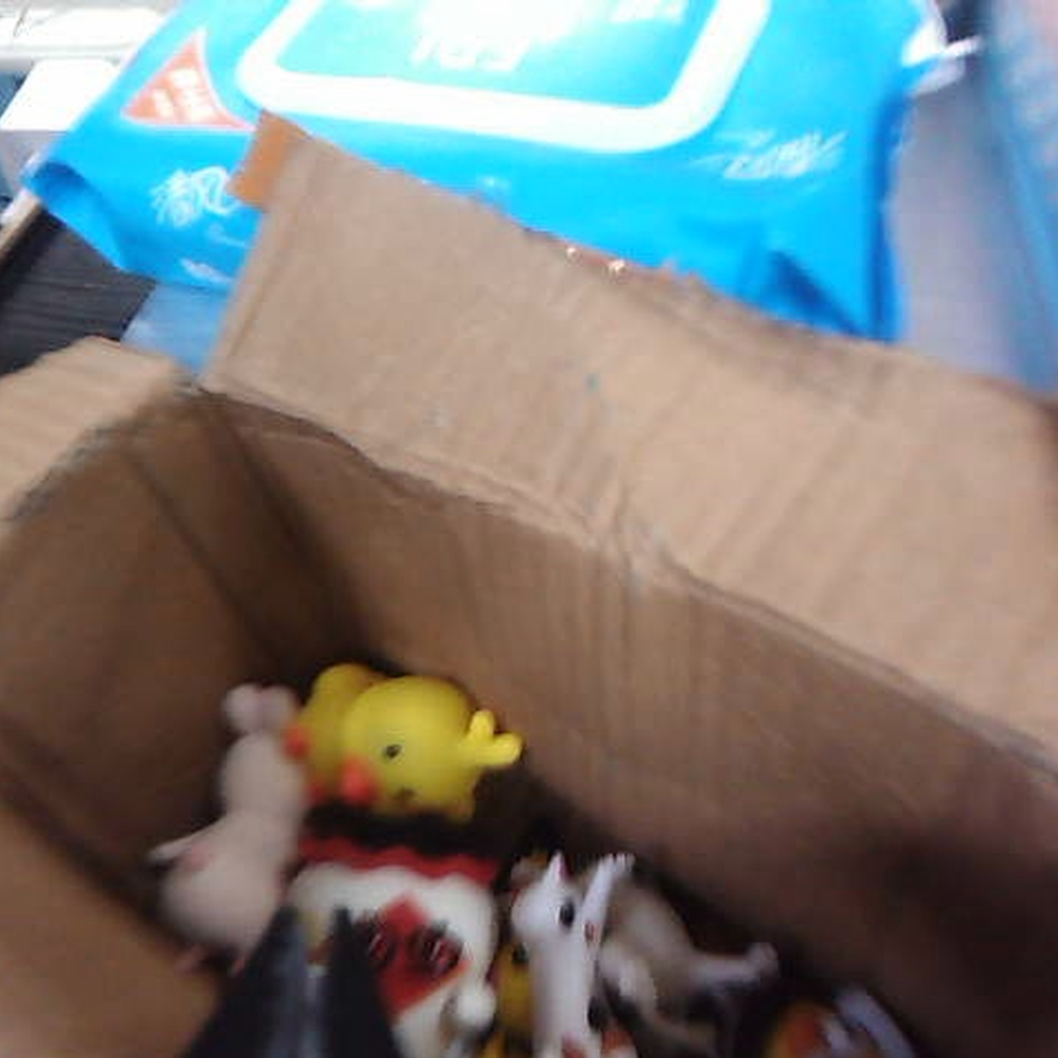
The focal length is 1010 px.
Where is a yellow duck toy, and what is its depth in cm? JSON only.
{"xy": [416, 745], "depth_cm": 25.0}
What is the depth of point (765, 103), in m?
0.200
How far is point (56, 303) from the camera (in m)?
0.282
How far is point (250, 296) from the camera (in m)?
0.213
